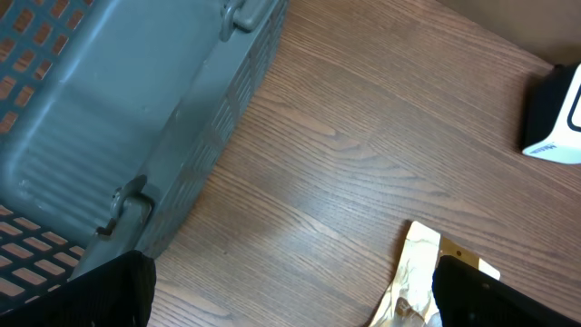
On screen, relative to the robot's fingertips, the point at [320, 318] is lower.
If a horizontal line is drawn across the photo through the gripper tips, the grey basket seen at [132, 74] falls above it.
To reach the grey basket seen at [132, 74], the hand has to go left.
